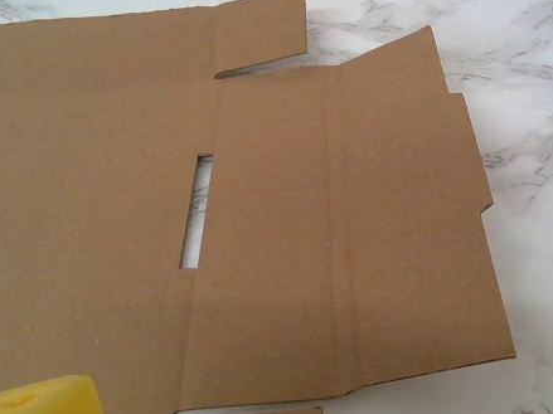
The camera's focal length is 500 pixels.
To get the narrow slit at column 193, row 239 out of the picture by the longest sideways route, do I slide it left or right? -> Right.
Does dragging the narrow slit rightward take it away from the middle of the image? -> No.
